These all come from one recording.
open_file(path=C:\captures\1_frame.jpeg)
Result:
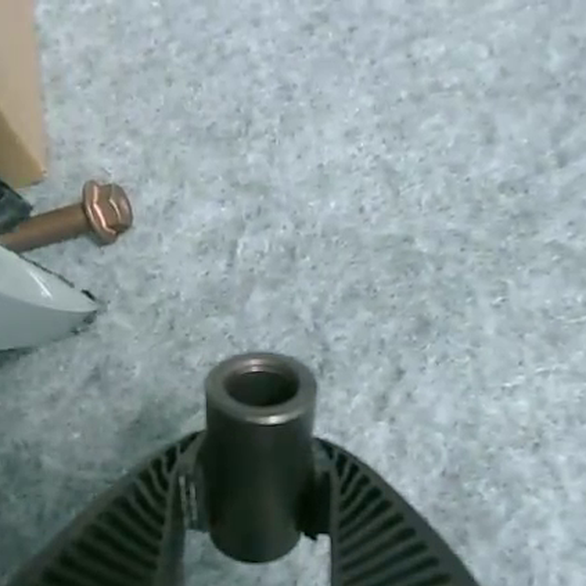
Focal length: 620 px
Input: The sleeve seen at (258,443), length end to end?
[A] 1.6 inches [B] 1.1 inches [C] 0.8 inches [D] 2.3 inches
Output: [A] 1.6 inches
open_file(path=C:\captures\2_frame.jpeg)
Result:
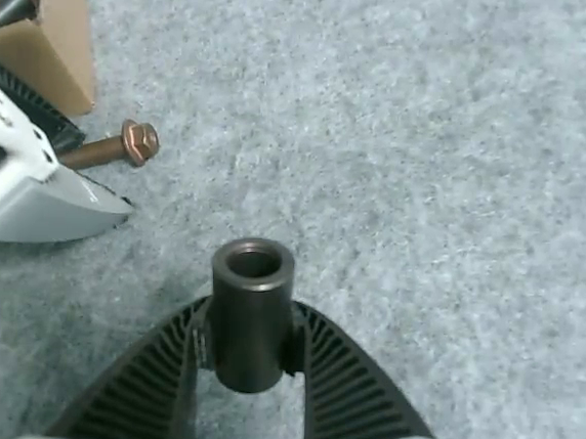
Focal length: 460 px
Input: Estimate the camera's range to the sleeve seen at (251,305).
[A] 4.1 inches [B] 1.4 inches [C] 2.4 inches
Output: [A] 4.1 inches
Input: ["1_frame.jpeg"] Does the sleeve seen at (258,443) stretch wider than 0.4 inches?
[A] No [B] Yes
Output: [B] Yes
